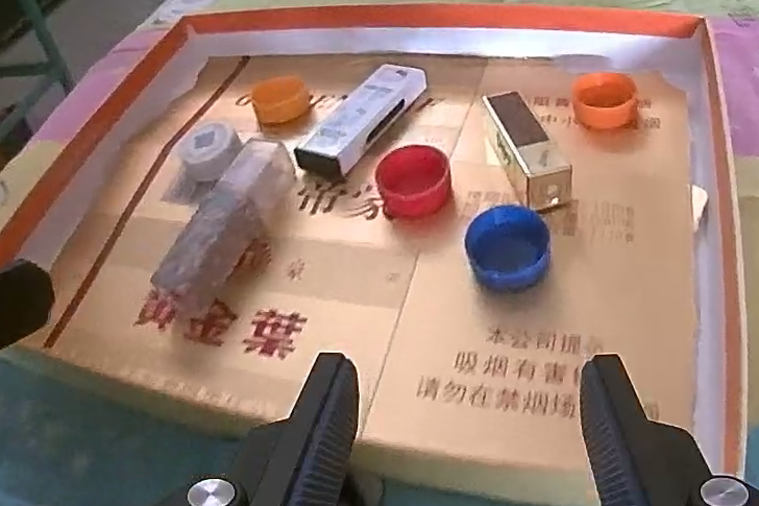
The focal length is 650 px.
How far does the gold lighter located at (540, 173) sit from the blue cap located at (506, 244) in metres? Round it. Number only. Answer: 0.03
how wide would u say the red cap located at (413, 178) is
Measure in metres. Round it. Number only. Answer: 0.03
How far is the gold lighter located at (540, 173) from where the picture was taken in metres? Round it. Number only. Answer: 0.24
